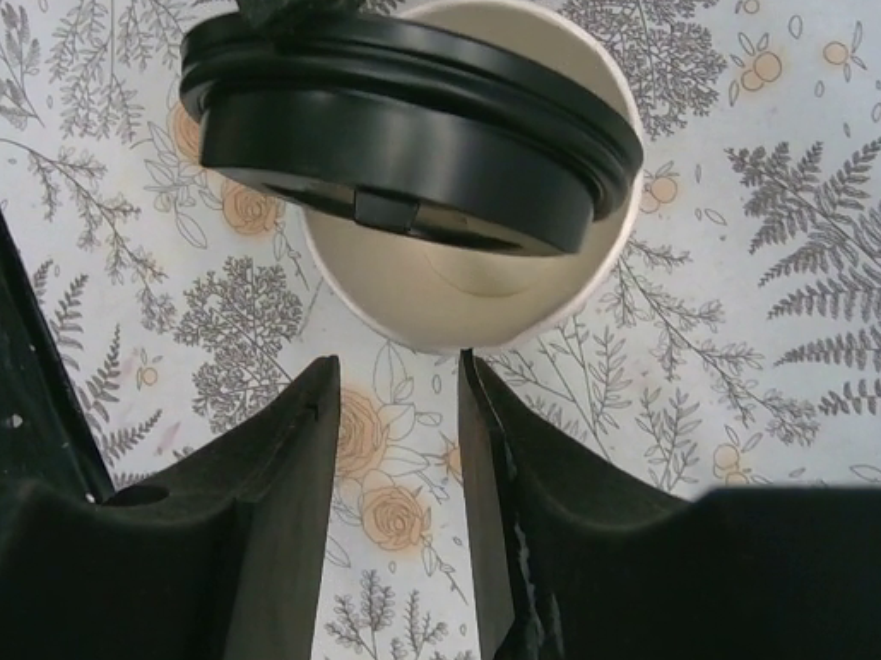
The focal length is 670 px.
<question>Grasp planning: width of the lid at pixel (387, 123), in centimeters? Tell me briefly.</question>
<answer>The width across the lid at pixel (387, 123) works out to 3.0 cm.</answer>
